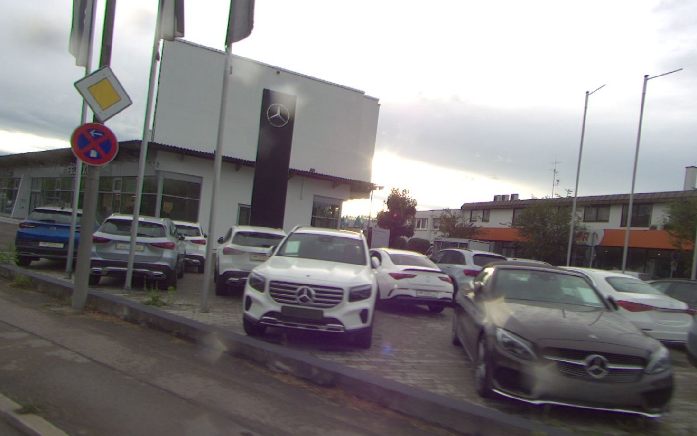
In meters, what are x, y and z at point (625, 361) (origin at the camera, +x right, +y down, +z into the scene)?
(2.53, 1.26, 4.03)

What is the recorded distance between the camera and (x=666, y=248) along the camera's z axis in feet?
99.1

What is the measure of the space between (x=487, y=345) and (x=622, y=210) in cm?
3625

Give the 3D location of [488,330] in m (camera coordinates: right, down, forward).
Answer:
(1.45, 1.11, 4.66)

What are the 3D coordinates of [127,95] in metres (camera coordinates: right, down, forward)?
(-3.29, -1.75, 7.48)

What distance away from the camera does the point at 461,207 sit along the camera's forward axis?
174ft

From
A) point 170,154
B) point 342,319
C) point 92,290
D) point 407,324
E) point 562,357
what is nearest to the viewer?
point 562,357

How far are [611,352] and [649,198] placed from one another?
114 feet

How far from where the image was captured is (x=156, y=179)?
1180 inches

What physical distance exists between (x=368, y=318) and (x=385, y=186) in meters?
24.6

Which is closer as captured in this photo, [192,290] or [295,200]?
[192,290]

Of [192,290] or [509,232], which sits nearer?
[192,290]

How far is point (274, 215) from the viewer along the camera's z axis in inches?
679

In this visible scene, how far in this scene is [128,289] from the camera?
9743mm

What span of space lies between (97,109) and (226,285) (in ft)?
15.0

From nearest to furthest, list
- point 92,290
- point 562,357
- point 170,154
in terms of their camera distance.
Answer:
point 562,357 → point 92,290 → point 170,154

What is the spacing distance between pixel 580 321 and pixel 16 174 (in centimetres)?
5208

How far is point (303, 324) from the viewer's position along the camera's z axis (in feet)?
19.4

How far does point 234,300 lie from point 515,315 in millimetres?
6880

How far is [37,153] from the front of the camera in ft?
120

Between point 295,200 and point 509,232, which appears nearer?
point 295,200

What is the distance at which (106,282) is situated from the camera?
1106 cm

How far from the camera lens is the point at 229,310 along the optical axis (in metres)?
8.77
